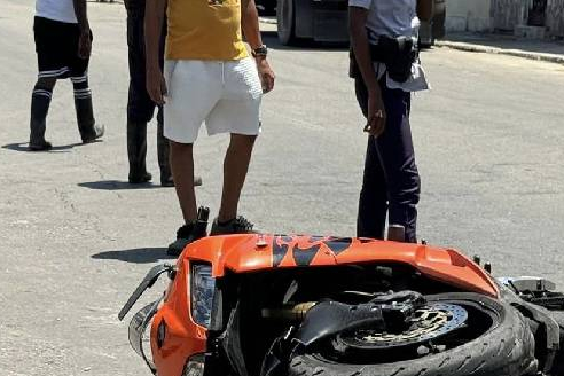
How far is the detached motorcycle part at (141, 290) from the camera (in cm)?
483.6
